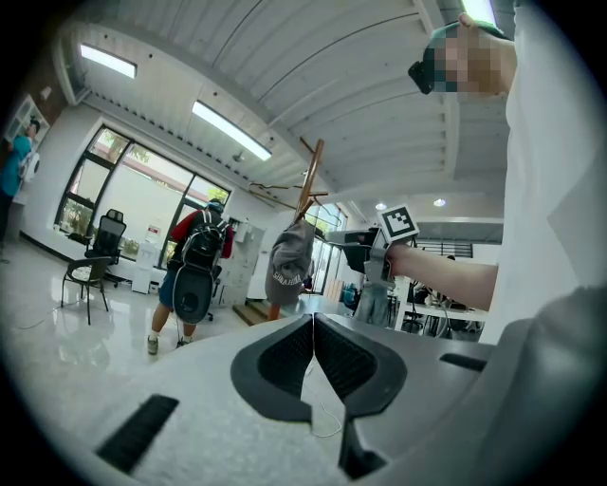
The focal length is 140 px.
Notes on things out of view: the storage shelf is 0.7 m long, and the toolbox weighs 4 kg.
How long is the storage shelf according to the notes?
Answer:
The storage shelf is 0.7 m long.
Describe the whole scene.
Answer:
This is a fisheye view of a bright indoor room with a shiny pale floor, large windows and ceiling lights. A dark gripper is in the foreground, with a wooden coat stand beyond it and a person's arm reaching in from the right beside a black-and-white marker. Further back are chairs and a person wearing a backpack, and another person stands at the left edge.
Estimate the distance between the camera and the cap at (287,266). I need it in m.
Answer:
approx. 0.48 m
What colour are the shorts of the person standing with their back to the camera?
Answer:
The shorts are blue.
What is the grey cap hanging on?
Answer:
The grey cap is hanging on a wooden coat stand.
